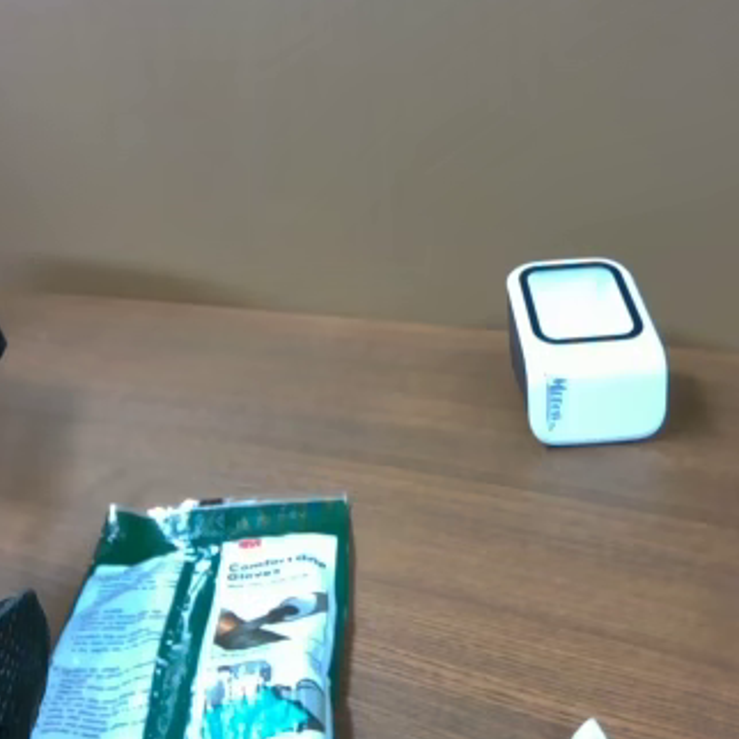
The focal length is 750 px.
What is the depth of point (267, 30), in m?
0.63
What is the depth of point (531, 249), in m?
0.62
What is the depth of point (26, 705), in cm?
9.0
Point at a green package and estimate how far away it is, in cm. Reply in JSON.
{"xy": [196, 678], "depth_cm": 30.7}
